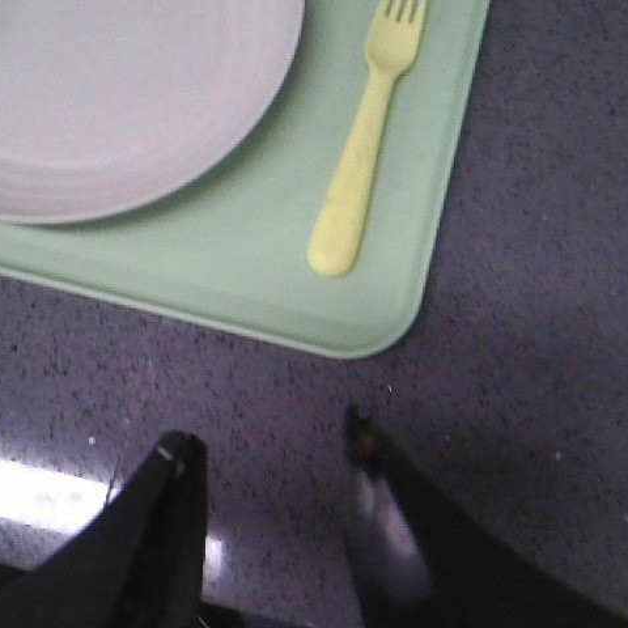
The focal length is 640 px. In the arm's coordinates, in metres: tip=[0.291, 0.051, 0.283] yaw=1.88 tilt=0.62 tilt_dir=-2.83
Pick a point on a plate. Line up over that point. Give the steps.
Plate: at (75, 110)
Where the gripper would land: (276, 473)
Gap right in the image ≈ -0.092 m
Gap up in the image ≈ 0.170 m
Image right, in the arm's axes = (cos(yaw), sin(yaw)) = (cos(1.88), sin(1.88)) = (-0.304, 0.953)
Image up, in the arm's axes = (-sin(yaw), cos(yaw)) = (-0.953, -0.304)
Move = gap right · image right + gap up · image up = -0.092 · (-0.304, 0.953) + 0.170 · (-0.953, -0.304) = (-0.134, -0.139) m
Goal = tip + move = (0.291, 0.051) + (-0.134, -0.139) = (0.157, -0.088) m
Distance to move = √((-0.134)² + (-0.139)²) = 0.193 m
Lined up to begin with (within 0.02 m)? 0.193 ≥ 0.02, so no
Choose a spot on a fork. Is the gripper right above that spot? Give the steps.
Fork: at (391, 42)
Where the gripper would land: (276, 473)
Gap right in the image ≈ 0.063 m
Gap up in the image ≈ 0.204 m
Image right, in the arm's axes = (cos(yaw), sin(yaw)) = (cos(1.88), sin(1.88)) = (-0.304, 0.953)
Image up, in the arm's axes = (-sin(yaw), cos(yaw)) = (-0.953, -0.304)
Move = gap right · image right + gap up · image up = 0.063 · (-0.304, 0.953) + 0.204 · (-0.953, -0.304) = (-0.214, -0.002) m
Goal = tip + move = (0.291, 0.051) + (-0.214, -0.002) = (0.077, 0.049) m
Distance to move = √((-0.214)² + (-0.002)²) = 0.214 m
Lined up (within 0.02 m)? 0.214 ≥ 0.02, so no
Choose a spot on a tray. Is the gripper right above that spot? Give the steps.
Tray: at (208, 255)
Where the gripper would land: (276, 473)
Gap right in the image ≈ -0.028 m
Gap up in the image ≈ 0.098 m
Image right, in the arm's axes = (cos(yaw), sin(yaw)) = (cos(1.88), sin(1.88)) = (-0.304, 0.953)
Image up, in the arm's axes = (-sin(yaw), cos(yaw)) = (-0.953, -0.304)
Move = gap right · image right + gap up · image up = -0.028 · (-0.304, 0.953) + 0.098 · (-0.953, -0.304) = (-0.085, -0.056) m
Goal = tip + move = (0.291, 0.051) + (-0.085, -0.056) = (0.206, -0.005) m
Distance to move = √((-0.085)² + (-0.056)²) = 0.102 m
Lined up (within 0.02 m)? 0.102 ≥ 0.02, so no
